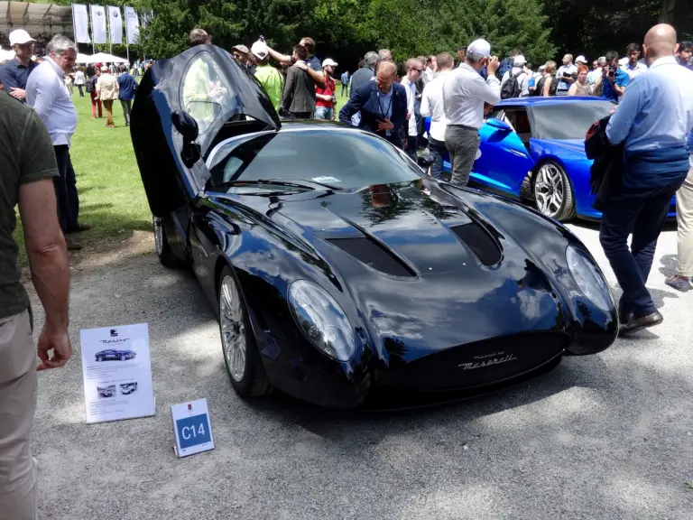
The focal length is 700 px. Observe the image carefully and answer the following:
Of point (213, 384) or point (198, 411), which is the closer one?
point (198, 411)

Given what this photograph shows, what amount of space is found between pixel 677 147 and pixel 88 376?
12.1ft

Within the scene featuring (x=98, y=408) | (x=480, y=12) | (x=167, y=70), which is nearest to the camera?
(x=98, y=408)

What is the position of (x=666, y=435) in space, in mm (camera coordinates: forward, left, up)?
(3275, -1506, -826)

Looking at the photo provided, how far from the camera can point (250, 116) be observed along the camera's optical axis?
5.15 m

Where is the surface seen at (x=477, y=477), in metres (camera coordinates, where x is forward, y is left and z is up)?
(2.95, -0.56, -0.92)

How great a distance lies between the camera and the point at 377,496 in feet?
9.29

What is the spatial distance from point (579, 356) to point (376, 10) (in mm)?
59782

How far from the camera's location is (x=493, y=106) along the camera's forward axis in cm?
822

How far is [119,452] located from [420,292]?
5.22ft

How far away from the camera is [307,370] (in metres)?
3.10

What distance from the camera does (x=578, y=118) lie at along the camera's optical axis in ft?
27.3

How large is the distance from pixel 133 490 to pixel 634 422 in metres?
2.36

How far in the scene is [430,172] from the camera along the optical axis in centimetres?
840

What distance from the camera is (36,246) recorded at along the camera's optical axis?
2078 mm

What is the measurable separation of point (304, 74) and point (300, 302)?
695 centimetres

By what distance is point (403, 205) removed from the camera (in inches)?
168

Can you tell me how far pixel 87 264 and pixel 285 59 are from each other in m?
4.24

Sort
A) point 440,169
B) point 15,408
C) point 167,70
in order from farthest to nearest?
point 440,169, point 167,70, point 15,408

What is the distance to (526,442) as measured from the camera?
10.5 ft

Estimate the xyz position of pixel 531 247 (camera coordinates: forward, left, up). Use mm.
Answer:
(3861, -1024, 68)

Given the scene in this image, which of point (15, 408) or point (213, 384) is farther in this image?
point (213, 384)

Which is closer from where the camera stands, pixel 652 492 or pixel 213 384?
pixel 652 492
